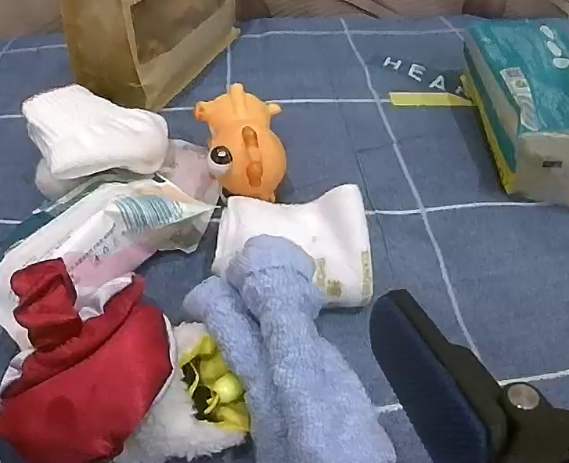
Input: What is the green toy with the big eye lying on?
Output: The toy is orange; it's on blue checked fabric
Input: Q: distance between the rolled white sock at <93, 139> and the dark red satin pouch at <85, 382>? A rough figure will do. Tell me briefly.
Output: Best guess: 15cm.
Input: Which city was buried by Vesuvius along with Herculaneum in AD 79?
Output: Pompeii was buried by the eruption of Vesuvius in AD 79.
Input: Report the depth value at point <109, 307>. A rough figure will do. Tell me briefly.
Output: The depth is 18cm.
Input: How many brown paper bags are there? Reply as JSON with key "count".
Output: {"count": 1}
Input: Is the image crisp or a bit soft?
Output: A bit soft
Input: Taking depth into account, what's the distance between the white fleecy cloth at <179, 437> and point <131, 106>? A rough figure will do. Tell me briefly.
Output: approx 28cm
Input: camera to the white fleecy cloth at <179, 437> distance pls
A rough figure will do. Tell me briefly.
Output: Close to 17cm.
